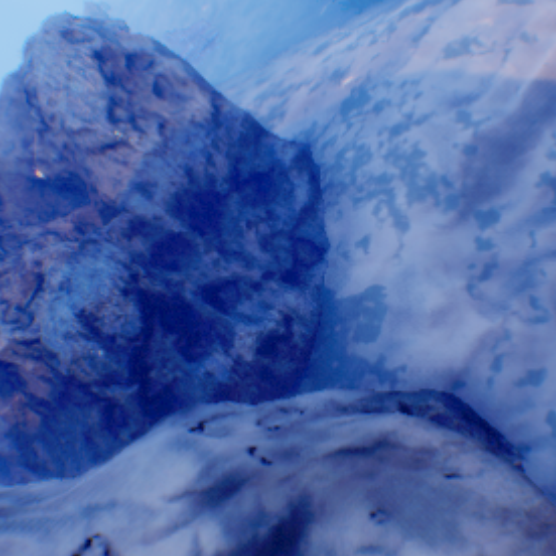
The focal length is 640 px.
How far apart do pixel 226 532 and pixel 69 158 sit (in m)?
4.77

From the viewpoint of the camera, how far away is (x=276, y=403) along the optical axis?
14.4 feet

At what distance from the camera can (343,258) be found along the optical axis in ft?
20.6

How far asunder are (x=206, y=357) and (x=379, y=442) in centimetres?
241

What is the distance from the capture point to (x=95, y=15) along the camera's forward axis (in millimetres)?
18723

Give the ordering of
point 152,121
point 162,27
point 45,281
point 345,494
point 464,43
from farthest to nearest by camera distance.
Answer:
point 162,27 > point 464,43 > point 152,121 > point 45,281 > point 345,494

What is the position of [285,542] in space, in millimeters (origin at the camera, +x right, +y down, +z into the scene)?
(48, 1288, 3151)

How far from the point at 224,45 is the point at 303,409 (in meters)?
14.6

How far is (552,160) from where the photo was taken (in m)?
5.89

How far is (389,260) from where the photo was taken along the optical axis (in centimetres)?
598

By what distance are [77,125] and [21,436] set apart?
2975 millimetres

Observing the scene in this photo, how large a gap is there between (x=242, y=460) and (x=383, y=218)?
3409 millimetres

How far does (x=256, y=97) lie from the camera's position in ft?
32.7

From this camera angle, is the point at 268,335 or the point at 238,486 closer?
the point at 238,486

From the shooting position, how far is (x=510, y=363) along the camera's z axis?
16.5 feet

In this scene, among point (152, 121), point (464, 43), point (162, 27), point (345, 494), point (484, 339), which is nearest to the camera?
point (345, 494)

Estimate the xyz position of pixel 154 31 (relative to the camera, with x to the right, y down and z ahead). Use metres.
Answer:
(-3.75, -7.69, 20.41)

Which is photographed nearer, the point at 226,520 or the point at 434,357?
the point at 226,520

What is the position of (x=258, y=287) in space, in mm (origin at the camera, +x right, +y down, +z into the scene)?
(-154, 82, 6161)

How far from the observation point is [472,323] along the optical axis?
17.6 ft

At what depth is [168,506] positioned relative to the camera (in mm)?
3416

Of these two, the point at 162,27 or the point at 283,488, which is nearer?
the point at 283,488

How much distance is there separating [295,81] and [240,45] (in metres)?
7.32
